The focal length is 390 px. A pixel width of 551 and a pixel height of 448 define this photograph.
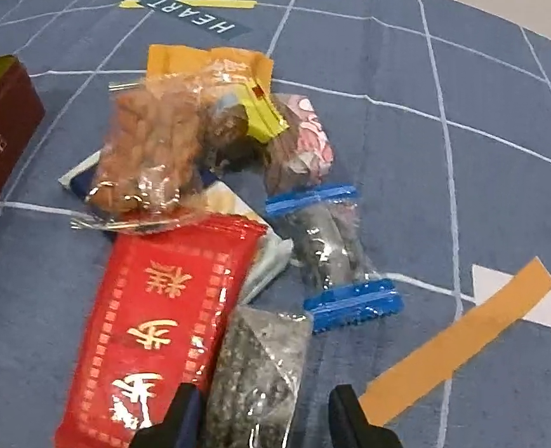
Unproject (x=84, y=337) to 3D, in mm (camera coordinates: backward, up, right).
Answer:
(-131, -41, -73)

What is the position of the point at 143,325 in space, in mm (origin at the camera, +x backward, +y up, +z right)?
(-129, -35, -47)

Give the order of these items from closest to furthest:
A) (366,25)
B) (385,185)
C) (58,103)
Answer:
1. (385,185)
2. (58,103)
3. (366,25)

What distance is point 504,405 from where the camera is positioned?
13.5 centimetres

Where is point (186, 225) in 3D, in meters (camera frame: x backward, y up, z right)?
(-0.145, 0.000, -0.034)

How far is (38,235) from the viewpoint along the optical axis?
17.7 cm

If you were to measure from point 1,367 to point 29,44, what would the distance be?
0.318 meters

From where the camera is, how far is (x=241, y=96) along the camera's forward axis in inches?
7.27

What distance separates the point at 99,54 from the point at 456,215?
283 millimetres

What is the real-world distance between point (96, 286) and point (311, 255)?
0.315 feet

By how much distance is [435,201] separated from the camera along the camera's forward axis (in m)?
0.195

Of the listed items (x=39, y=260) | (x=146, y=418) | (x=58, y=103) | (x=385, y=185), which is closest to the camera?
(x=146, y=418)

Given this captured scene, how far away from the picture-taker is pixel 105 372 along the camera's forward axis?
12.3cm

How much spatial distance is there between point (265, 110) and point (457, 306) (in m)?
0.127

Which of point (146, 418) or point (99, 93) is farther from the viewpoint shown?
point (99, 93)

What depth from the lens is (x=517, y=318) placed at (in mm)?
158

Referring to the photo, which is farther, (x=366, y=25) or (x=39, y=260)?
(x=366, y=25)

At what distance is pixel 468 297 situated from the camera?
0.164 meters

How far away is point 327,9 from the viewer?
0.315 meters

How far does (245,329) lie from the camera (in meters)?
0.106

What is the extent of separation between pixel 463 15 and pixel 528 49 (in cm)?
7.7

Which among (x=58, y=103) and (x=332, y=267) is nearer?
(x=332, y=267)

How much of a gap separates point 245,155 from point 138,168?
0.059 metres
